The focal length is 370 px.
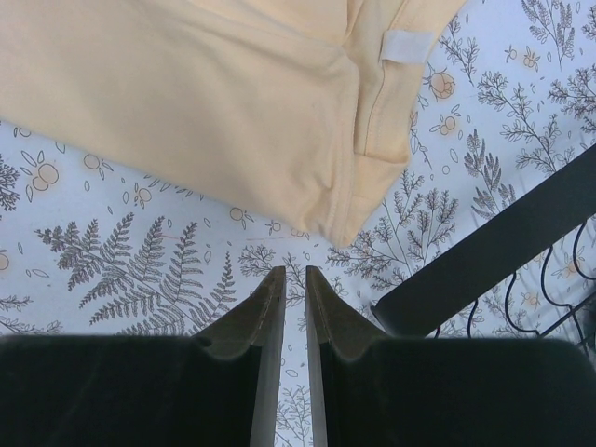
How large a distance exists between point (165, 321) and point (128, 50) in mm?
164

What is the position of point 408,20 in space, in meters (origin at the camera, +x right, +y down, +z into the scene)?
(0.069, -0.130, 0.229)

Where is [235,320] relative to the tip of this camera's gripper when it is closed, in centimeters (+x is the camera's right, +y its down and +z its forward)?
(-1.4, 0.4, -6.0)

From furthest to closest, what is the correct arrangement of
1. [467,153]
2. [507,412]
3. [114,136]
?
[467,153], [114,136], [507,412]

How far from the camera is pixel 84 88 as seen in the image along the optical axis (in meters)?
0.192

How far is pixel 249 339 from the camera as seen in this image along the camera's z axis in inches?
3.10

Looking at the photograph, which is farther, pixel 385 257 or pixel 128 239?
pixel 385 257

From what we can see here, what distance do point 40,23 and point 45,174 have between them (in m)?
0.077

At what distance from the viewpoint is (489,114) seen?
257 mm

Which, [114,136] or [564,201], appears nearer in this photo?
[114,136]

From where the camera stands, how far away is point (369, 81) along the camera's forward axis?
0.763ft

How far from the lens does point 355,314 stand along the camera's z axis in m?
0.094

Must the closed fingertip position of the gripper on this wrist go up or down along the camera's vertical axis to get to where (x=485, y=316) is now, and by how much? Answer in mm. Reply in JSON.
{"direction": "down", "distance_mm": 54}

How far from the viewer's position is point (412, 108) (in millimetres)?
244

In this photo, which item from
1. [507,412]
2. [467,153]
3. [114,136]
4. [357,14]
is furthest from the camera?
[467,153]

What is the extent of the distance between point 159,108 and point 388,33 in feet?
0.483

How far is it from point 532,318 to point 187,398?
342 millimetres

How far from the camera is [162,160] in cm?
20.9

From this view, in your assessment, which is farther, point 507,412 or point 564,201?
point 564,201

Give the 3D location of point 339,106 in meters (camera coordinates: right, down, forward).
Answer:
(0.026, -0.075, 0.227)

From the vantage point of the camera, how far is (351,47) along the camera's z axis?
22.5 centimetres

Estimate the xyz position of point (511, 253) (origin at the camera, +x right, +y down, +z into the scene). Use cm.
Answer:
(12.4, 1.5, 21.2)

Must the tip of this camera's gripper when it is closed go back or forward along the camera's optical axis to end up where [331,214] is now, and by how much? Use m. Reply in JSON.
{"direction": "forward", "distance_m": 0.090}

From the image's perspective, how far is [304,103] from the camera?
22.1cm

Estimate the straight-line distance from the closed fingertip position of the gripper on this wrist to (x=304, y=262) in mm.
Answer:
104

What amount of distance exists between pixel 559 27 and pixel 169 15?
0.260 m

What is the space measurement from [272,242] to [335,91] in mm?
104
